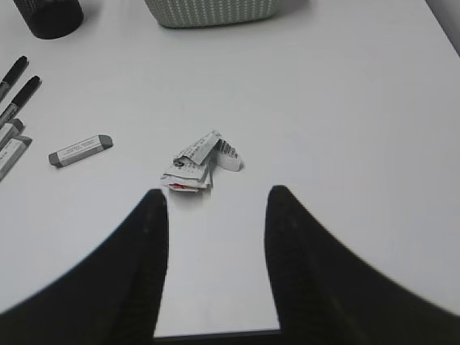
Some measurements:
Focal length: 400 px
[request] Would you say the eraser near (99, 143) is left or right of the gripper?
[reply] Left.
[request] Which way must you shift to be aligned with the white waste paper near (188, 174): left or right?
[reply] Left.
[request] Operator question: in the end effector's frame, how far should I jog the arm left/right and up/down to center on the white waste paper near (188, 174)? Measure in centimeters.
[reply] 2.3 centimetres to the left / 11.0 centimetres down.
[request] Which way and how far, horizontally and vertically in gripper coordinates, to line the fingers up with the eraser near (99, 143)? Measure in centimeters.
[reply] 11.3 centimetres to the left / 9.7 centimetres down.
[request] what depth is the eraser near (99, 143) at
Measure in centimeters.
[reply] 39.5 centimetres.
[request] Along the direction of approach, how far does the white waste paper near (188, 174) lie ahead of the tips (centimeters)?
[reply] 21.7 centimetres.
